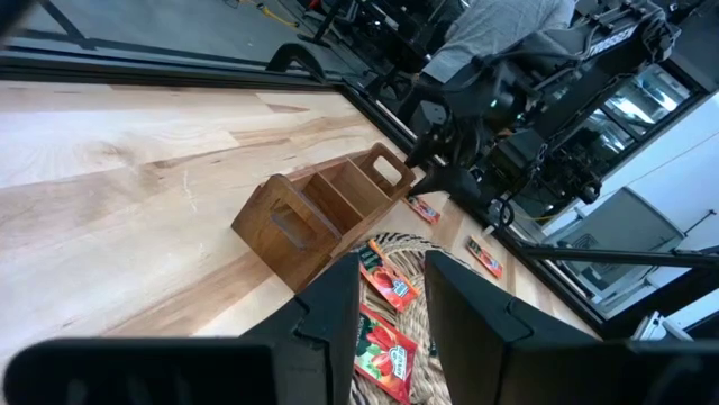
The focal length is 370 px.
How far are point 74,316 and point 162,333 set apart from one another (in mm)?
42

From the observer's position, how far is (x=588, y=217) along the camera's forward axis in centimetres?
237.6

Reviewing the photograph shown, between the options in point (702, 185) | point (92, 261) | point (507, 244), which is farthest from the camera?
point (702, 185)

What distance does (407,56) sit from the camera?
3.156 metres

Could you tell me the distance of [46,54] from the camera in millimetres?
277

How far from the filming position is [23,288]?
17.7 cm

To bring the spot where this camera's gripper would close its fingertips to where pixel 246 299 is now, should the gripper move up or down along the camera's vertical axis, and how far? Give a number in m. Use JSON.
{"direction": "down", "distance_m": 0.047}

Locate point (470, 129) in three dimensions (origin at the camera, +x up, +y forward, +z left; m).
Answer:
(0.102, 0.486, -0.145)

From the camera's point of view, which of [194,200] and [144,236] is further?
[194,200]

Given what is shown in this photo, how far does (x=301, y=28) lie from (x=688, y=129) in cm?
372.1

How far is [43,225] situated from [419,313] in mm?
307

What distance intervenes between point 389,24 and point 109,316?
3442 millimetres

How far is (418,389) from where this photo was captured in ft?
0.958

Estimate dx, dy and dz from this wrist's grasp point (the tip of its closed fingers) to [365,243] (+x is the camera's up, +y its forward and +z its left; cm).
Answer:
(-2.1, 28.7, 0.6)

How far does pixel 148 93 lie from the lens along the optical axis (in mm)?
347

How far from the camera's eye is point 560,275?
29.09 inches

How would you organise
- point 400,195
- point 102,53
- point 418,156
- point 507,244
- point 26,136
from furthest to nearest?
1. point 507,244
2. point 418,156
3. point 400,195
4. point 102,53
5. point 26,136

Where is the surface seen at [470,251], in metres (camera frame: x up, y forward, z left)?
(-0.073, 0.592, -0.176)

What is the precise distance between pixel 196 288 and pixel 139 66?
234 mm

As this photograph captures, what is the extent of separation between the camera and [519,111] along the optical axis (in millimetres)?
474

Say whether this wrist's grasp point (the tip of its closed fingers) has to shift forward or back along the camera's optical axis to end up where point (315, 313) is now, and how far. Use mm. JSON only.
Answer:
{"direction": "back", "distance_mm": 41}

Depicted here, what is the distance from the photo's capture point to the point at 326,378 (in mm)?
57

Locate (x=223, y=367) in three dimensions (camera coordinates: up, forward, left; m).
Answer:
(-0.015, 0.035, 0.013)

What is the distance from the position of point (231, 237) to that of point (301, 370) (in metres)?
0.262

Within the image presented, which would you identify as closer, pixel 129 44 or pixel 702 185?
pixel 129 44

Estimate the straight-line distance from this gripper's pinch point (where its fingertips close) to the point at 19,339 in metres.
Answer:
0.178

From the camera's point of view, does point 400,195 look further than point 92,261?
Yes
